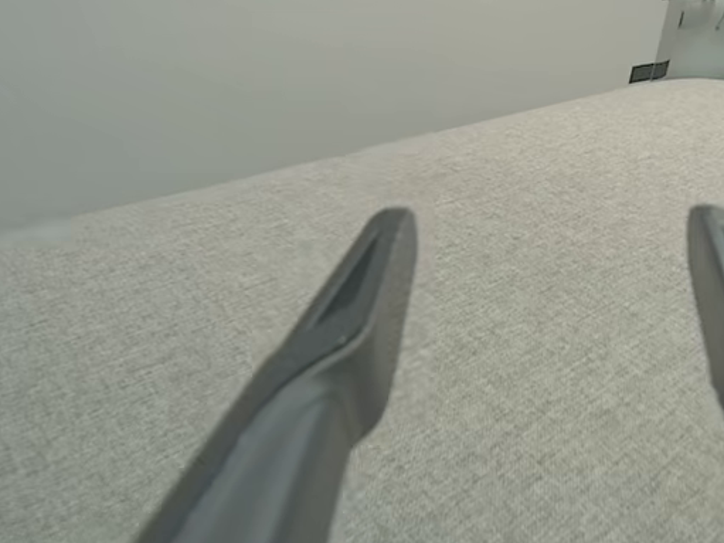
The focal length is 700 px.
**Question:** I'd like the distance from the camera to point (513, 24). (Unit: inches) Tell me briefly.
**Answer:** From where the picture was taken, point (513, 24) is about 23.5 inches away.

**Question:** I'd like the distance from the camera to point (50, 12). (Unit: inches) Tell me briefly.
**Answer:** From where the picture was taken, point (50, 12) is about 17.4 inches away.

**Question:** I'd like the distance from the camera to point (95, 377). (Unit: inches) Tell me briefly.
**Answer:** From where the picture was taken, point (95, 377) is about 8.1 inches away.

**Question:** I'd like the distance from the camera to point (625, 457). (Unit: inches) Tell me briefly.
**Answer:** From where the picture was taken, point (625, 457) is about 6.9 inches away.

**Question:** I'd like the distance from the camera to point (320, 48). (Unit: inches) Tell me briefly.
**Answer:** From where the picture was taken, point (320, 48) is about 20.9 inches away.

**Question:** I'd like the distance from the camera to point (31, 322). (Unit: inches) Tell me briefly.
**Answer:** From where the picture was taken, point (31, 322) is about 9.0 inches away.

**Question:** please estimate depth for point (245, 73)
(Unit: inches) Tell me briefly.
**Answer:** Point (245, 73) has a depth from the camera of 20.4 inches.

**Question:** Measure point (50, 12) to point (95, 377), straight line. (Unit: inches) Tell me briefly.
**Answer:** The vector from point (50, 12) to point (95, 377) has a length of 12.7 inches.

